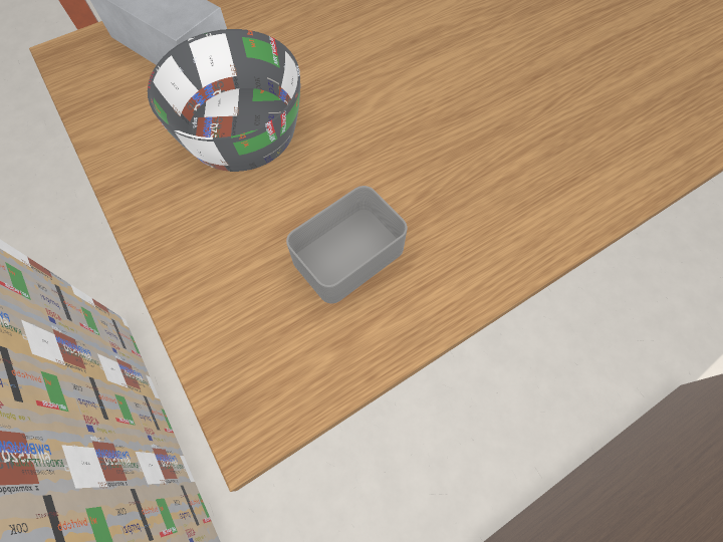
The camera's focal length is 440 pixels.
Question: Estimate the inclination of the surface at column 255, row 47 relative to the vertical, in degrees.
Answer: 9

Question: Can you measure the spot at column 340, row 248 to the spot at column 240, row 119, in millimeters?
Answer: 242

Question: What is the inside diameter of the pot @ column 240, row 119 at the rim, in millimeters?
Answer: 174

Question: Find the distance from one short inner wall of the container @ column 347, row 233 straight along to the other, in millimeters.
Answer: 113

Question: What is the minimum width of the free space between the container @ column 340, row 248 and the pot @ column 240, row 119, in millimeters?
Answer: 114

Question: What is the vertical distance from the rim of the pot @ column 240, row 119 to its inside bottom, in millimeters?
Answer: 77

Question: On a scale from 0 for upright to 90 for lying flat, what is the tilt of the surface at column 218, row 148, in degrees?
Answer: 8

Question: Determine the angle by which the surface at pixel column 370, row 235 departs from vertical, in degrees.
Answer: 90

